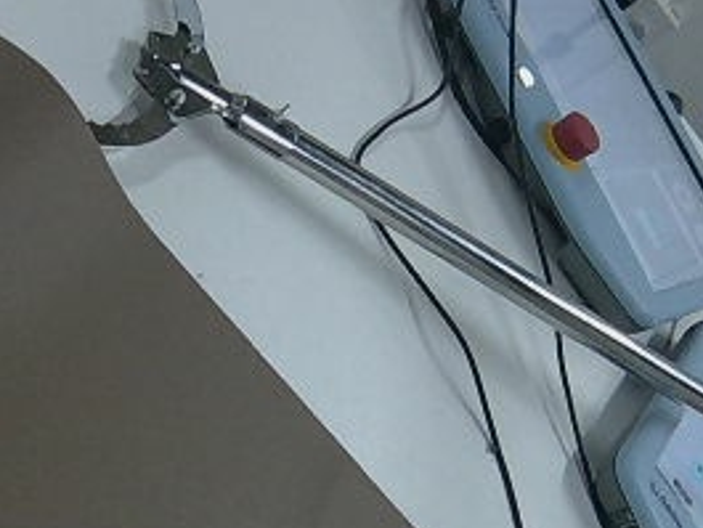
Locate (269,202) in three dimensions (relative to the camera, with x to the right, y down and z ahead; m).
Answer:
(-0.040, -0.029, 0.597)

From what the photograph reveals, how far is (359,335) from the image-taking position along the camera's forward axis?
60.0cm

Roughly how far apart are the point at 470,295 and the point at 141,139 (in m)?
0.224

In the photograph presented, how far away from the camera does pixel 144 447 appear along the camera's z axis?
338mm

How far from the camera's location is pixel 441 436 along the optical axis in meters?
0.611

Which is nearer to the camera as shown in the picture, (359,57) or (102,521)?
(102,521)

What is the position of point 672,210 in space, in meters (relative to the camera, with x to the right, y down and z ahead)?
(0.210, -0.034, 0.835)

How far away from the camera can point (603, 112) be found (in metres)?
0.829

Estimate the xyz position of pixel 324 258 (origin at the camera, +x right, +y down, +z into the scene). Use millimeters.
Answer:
(-13, -3, 609)

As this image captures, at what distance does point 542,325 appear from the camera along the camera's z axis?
723 mm

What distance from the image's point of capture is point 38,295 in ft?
1.101

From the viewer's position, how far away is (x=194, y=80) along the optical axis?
56.4 cm

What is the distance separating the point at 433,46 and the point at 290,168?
8.02 inches

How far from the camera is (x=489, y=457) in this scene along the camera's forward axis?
2.072 ft

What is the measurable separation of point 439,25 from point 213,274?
0.302 meters

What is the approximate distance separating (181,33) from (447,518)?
10.34 inches

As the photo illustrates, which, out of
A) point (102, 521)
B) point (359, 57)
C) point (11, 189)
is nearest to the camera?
point (102, 521)

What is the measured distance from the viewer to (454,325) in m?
0.663

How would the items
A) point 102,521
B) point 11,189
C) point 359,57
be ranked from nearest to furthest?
point 102,521 → point 11,189 → point 359,57

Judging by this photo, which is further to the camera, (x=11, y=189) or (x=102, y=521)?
(x=11, y=189)

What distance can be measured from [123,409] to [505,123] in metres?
0.464

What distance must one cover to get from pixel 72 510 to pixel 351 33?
0.464 metres
